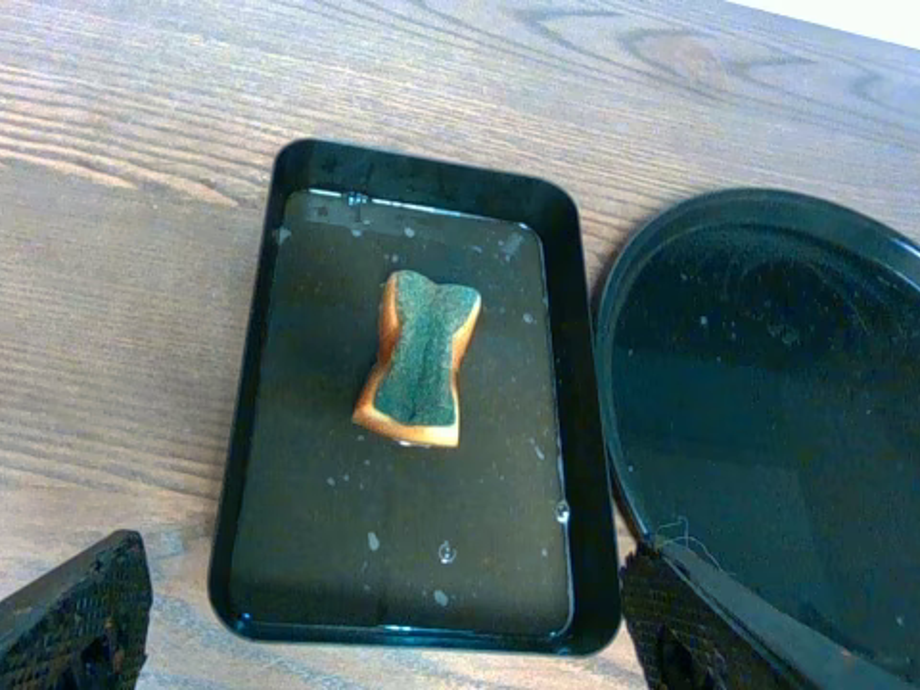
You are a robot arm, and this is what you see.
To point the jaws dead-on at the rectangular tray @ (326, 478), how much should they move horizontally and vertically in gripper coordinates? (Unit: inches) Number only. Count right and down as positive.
-1.2, 5.1
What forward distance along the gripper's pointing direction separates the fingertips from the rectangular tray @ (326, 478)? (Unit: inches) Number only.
7.3
